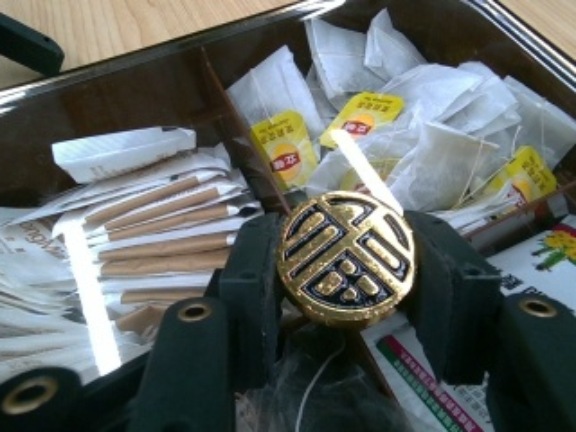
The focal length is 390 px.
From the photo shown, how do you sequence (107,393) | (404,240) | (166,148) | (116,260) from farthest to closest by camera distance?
1. (166,148)
2. (116,260)
3. (404,240)
4. (107,393)

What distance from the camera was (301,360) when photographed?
10.5cm

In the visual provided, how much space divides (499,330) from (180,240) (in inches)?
4.03

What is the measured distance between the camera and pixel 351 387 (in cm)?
9.8

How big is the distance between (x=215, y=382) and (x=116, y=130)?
0.16 meters

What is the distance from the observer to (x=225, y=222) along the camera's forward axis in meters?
0.14

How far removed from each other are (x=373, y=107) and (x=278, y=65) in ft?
0.16

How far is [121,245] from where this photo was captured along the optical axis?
13.8 cm

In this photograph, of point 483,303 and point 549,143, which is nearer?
point 483,303

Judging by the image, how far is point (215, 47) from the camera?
0.17 meters

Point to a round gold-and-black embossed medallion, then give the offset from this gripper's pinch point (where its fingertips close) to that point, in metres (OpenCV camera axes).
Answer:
(344, 258), offset (-0.002, 0.003, -0.025)

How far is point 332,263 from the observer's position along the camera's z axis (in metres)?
0.09

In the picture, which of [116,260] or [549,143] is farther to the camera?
[549,143]

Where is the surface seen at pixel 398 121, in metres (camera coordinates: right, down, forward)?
(0.041, -0.035, 0.144)

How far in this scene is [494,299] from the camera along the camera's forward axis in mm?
69

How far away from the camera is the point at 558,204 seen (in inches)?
5.79

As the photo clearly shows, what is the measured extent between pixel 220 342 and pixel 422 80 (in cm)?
14.2

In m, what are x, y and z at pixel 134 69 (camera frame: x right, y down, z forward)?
(-0.063, -0.061, 0.164)
